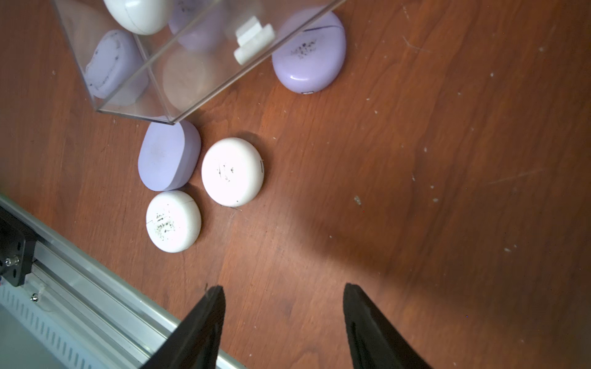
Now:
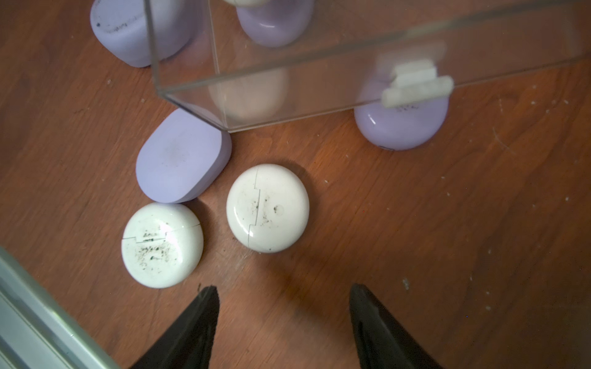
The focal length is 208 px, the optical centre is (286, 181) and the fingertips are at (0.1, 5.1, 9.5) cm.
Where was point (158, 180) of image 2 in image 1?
[152, 176]
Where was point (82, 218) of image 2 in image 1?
[126, 222]
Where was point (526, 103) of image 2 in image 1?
[430, 0]
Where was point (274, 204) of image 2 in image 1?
[230, 166]
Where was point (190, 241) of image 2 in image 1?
[187, 212]
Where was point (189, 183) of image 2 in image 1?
[171, 171]
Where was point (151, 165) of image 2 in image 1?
[146, 167]
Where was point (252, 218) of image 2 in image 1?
[219, 182]
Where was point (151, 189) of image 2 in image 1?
[151, 183]
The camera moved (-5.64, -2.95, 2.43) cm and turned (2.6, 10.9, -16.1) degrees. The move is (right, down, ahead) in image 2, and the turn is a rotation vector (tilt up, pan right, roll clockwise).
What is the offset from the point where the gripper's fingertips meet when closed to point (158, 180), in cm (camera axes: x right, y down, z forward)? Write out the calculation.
Same point in image 1: (152, 176)
Lens distortion: small
Without the rotation = (152, 176) rotated by (-2.6, -10.9, 16.1) degrees = (95, 137)
Parallax in x = 95 − 158 = -63 px
Pixels from centre = 95 − 286 = -191 px
Depth = (focal length × move right − pixels from centre × move ahead) ÷ parallax = (208 × (-5.64) − (-191) × 2.43) ÷ (-63) = (-1173.12 − (-464.13)) ÷ (-63) = -708.99 ÷ (-63) = 11.3 cm
Right of the camera = (x − centre x) × depth ÷ focal length = (158 − 286) × 11.3 ÷ 208 = -7.0 cm
Down from the camera = (y − centre y) × depth ÷ focal length = (180 − 181) × 11.3 ÷ 208 = -0.1 cm
Offset = (right, down, depth) − fingertips = (-7.0, -0.1, 11.3) − (0.1, 5.1, 9.5) = (-7.1, -5.2, 1.8) cm
Would closing now pinch that exact spot? no
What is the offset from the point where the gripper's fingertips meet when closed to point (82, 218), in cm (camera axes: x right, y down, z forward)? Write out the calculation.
Same point in image 1: (126, 222)
Lens distortion: small
Without the rotation = (126, 222) rotated by (-2.6, -10.9, 16.1) degrees = (42, 179)
Parallax in x = 42 − 82 = -40 px
Pixels from centre = 42 − 286 = -244 px
Depth = (focal length × move right − pixels from centre × move ahead) ÷ parallax = (208 × (-5.64) − (-244) × 2.43) ÷ (-40) = (-1173.12 − (-592.92)) ÷ (-40) = -580.2 ÷ (-40) = 14.5 cm
Right of the camera = (x − centre x) × depth ÷ focal length = (82 − 286) × 14.5 ÷ 208 = -14.2 cm
Down from the camera = (y − centre y) × depth ÷ focal length = (218 − 181) × 14.5 ÷ 208 = 2.6 cm
Offset = (right, down, depth) − fingertips = (-14.2, 2.6, 14.5) − (0.1, 5.1, 9.5) = (-14.3, -2.5, 5.0) cm
Would closing now pinch that exact spot? no
